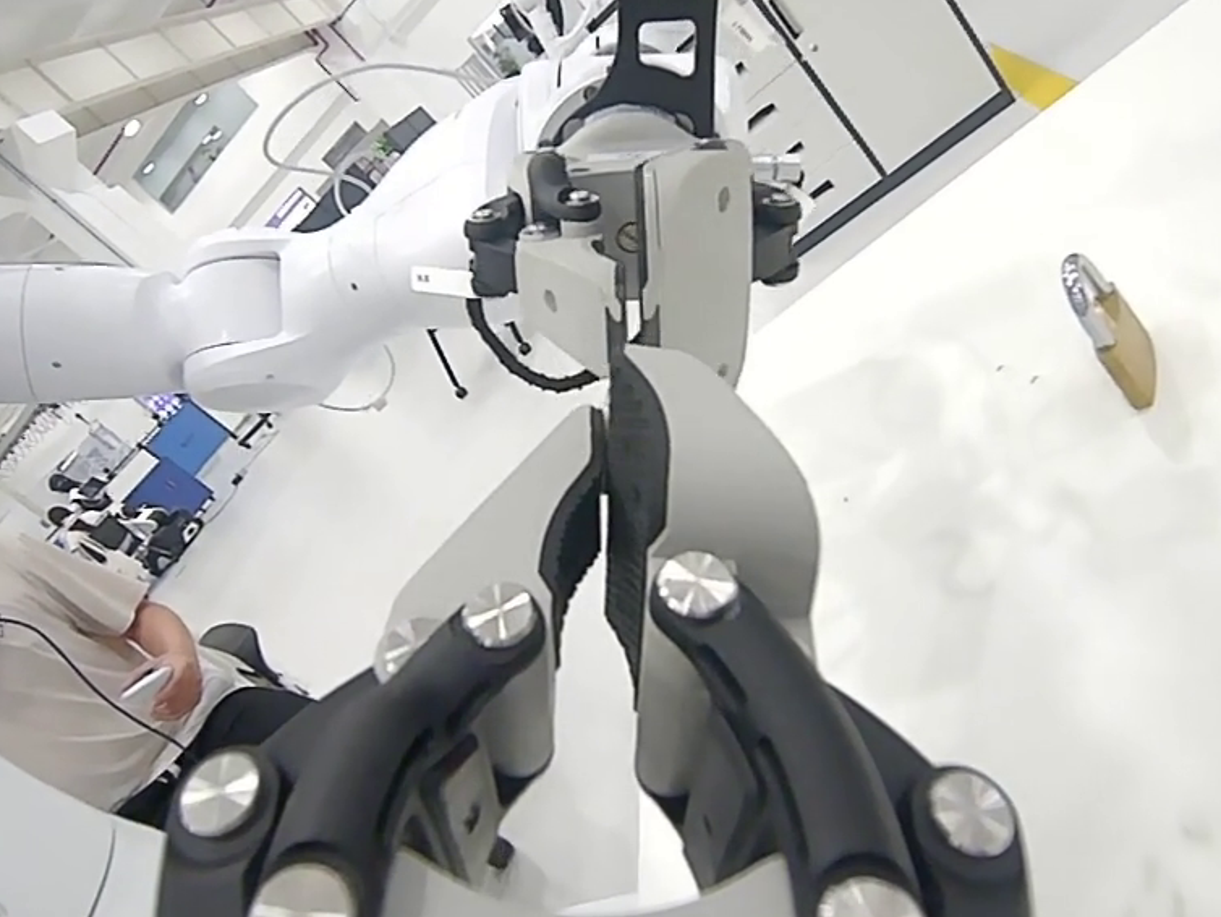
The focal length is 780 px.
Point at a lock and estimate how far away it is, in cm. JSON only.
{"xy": [1108, 334], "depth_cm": 29.5}
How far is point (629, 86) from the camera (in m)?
0.248
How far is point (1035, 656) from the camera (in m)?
0.265
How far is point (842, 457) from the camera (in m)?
0.419
